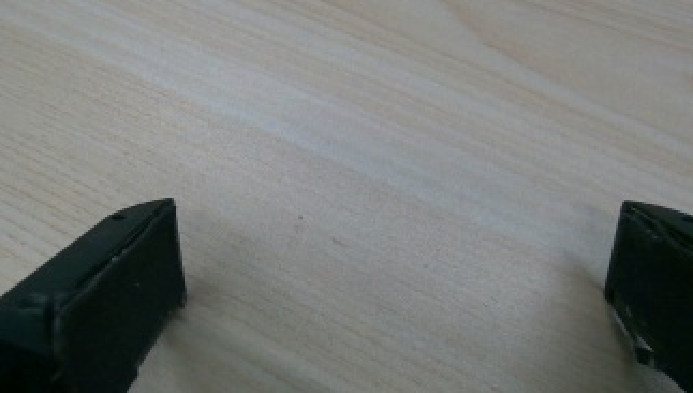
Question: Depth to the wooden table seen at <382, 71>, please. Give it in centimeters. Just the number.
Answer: 15.4

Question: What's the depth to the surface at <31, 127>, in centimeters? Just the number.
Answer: 14.9

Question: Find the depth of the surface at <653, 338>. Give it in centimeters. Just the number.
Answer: 8.3

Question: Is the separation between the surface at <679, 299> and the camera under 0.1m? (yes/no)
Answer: yes

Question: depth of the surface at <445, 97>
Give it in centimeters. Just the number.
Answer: 14.9

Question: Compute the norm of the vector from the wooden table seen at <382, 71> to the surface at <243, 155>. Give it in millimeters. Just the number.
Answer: 53

